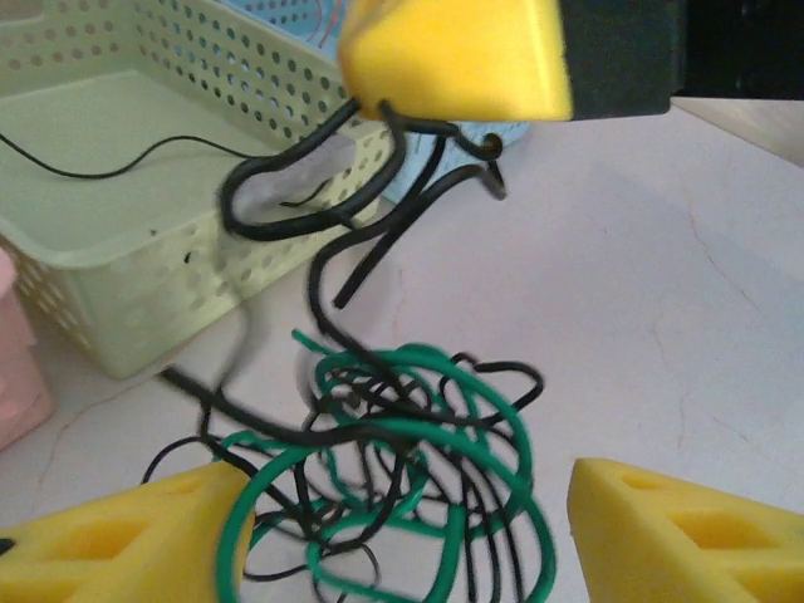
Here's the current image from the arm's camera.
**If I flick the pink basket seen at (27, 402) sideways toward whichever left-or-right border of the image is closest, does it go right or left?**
Left.

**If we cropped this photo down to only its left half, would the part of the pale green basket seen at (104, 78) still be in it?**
Yes.

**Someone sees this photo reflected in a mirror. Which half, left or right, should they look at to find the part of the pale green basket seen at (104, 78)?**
Right.

